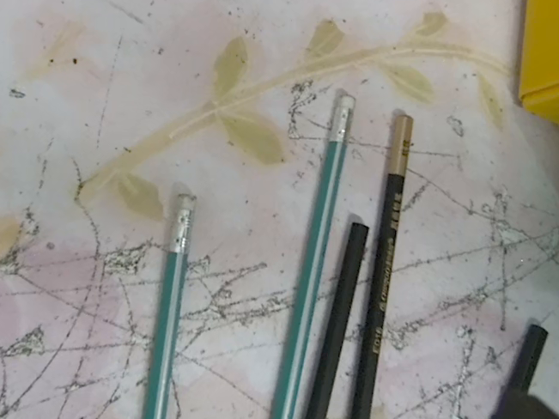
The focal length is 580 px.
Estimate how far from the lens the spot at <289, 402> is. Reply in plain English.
Roughly 0.221 metres.
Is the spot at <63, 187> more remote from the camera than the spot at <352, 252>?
no
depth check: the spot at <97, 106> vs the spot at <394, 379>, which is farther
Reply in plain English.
The spot at <394, 379> lies farther out.
